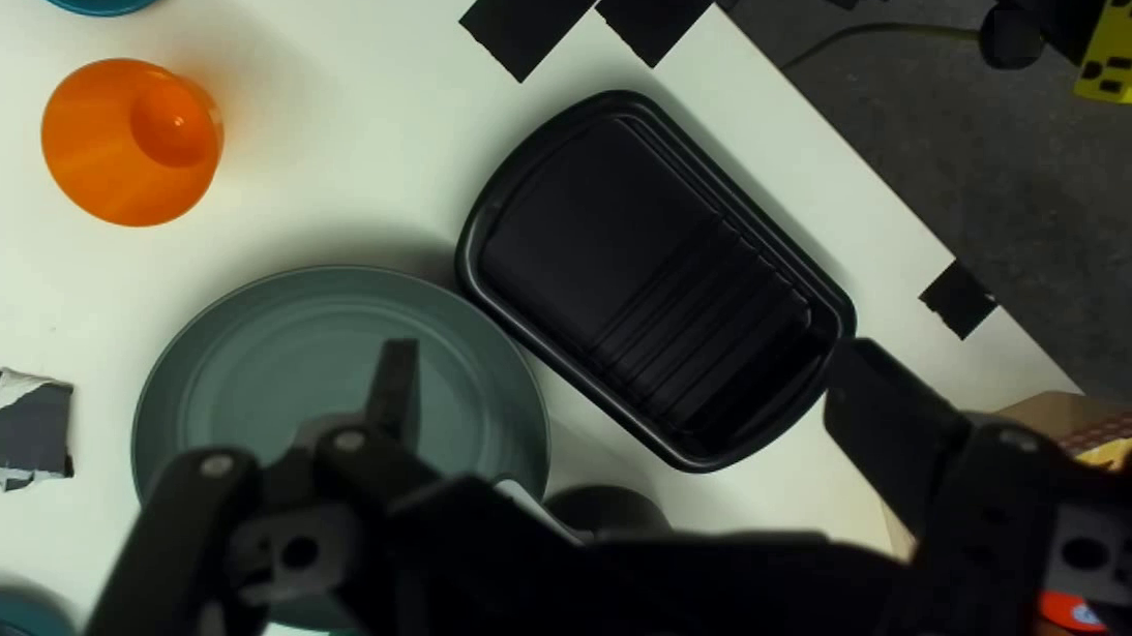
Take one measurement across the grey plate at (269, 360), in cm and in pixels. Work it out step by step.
True size ≈ 22.7 cm
Edges: (147, 381), (534, 382)
Size in pixels = √((534 − 147)² + (382 − 381)²) = 387 px
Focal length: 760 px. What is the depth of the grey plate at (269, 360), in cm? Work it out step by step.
Depth = focal length × true size / size in pixels = 760 × 22.7 / 387 = 44.6 cm
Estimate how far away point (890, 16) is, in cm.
118.0
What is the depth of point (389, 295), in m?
0.445
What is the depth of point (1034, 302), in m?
1.347
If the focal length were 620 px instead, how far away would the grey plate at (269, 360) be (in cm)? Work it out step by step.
Depth = focal length × true size / size in pixels = 620 × 22.7 / 387 = 36.4 cm
